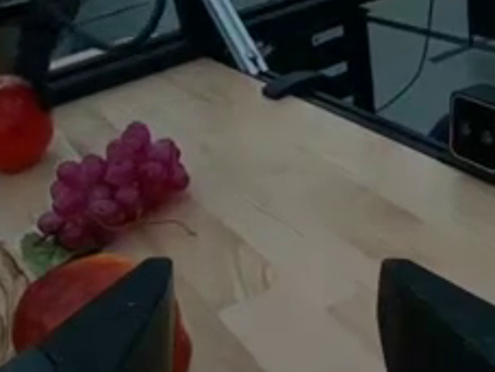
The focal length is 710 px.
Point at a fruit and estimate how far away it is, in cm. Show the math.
Pixel: (5, 120)
Endpoints: (6, 75), (6, 172)
Size in the image = 172 - 75 = 97 px
Actual size ~ 8.5 cm
Depth = focal length * actual size / size in the image = 710 * 8.5 / 97 = 62.2 cm
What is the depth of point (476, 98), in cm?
43.5
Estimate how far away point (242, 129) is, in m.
0.61
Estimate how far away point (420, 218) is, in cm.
43.8
